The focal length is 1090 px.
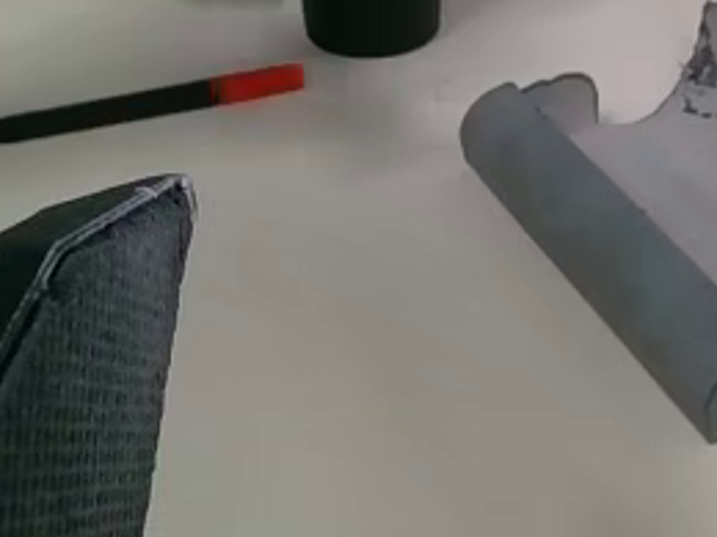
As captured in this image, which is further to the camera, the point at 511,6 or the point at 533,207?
the point at 511,6

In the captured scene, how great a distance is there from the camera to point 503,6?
489 mm

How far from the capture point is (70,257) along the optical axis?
0.078 meters

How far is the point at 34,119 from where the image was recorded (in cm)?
42.4

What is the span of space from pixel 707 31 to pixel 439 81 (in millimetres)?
109

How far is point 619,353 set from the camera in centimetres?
30.3

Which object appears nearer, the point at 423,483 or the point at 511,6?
the point at 423,483

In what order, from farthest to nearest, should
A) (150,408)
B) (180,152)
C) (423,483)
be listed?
(180,152) > (423,483) > (150,408)

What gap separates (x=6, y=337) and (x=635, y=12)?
448mm

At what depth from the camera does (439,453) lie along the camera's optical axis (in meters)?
0.279

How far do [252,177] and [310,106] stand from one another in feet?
0.173

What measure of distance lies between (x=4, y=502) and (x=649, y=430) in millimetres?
233

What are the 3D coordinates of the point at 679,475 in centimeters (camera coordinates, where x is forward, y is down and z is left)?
(26.6, 5.0, -7.8)

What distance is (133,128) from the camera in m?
0.421

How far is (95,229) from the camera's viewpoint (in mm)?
82

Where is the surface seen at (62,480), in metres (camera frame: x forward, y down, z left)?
(0.075, 0.014, 0.019)

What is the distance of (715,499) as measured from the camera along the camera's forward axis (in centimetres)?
26.0

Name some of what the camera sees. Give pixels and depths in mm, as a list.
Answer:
- marker (136, 100): 427 mm
